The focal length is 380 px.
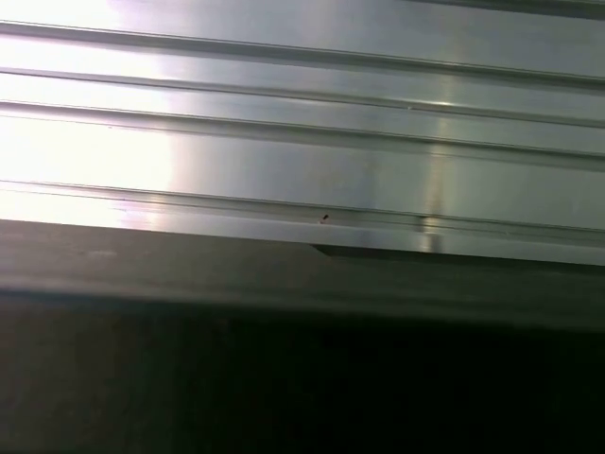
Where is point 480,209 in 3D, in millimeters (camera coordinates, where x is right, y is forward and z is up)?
(98, 204, 12)

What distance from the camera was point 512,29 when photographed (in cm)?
19.3

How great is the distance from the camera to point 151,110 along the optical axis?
187 mm

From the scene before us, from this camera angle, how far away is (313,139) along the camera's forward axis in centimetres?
19.5

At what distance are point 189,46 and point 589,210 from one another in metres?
0.230

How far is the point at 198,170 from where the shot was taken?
0.640ft

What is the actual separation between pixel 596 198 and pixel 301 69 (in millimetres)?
174

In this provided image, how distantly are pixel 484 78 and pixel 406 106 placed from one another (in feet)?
0.144

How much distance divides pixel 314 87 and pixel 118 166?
10.8cm

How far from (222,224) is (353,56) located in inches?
4.35

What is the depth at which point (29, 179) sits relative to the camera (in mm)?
191

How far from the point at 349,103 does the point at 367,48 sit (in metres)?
0.030

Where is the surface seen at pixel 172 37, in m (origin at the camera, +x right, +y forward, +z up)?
(-0.064, 0.186, 0.097)

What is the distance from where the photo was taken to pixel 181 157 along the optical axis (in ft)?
0.636

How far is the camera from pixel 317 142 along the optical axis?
19.5cm

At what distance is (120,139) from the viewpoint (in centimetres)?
19.1

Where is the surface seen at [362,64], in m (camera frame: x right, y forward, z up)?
(0.031, 0.190, 0.085)

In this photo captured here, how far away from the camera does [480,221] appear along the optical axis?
0.204 m
